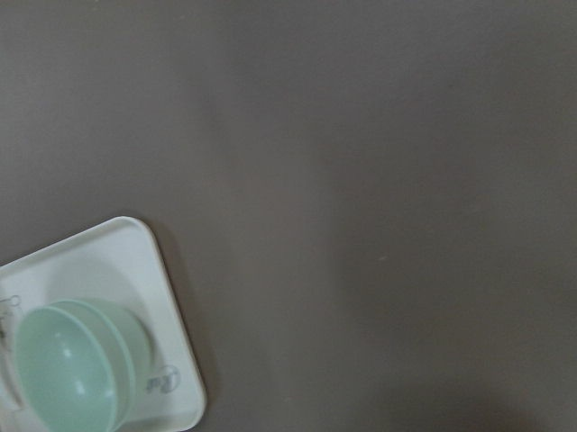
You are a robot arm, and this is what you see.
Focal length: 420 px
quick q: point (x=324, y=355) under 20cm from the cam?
no
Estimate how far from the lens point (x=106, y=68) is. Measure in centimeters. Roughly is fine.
Approximately 41cm.
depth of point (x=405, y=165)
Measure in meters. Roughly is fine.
Its depth is about 0.32m.
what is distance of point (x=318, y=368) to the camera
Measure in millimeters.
Around 366mm.
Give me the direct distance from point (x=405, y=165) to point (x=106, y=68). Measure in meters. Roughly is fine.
That's roughly 0.30m.
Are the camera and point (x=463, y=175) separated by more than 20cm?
yes
